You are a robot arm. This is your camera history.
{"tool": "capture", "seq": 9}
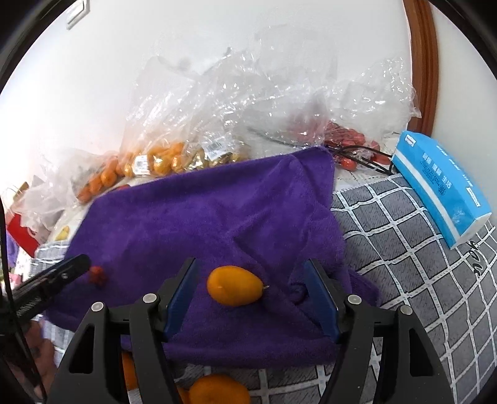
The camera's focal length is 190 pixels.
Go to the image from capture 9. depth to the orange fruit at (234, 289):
5 inches
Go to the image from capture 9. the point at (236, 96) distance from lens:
9 inches
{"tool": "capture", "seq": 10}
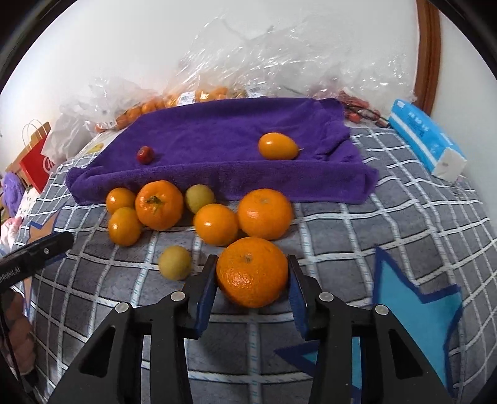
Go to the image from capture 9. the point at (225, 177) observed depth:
9 inches
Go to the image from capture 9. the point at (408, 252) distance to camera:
5 inches
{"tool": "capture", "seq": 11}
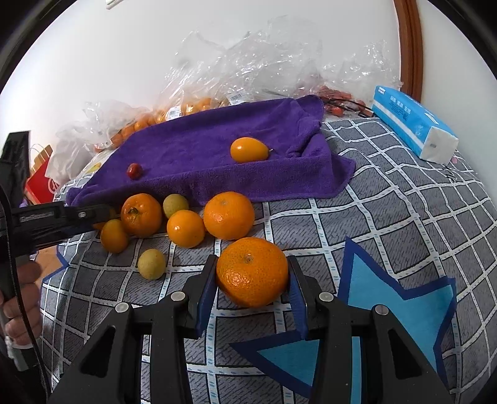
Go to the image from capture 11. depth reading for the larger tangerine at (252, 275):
4 inches
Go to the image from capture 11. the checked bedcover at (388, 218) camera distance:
5 inches
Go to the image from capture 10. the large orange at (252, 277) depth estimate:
4 inches
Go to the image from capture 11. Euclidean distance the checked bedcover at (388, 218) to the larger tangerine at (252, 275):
5 inches
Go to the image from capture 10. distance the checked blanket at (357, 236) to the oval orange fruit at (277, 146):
5 inches
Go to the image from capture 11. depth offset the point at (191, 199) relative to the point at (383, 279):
3 inches
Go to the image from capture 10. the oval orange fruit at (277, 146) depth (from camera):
7 inches
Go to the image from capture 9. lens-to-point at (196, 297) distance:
6 inches
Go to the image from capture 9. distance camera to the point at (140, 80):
9 inches
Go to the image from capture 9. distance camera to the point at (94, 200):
9 inches
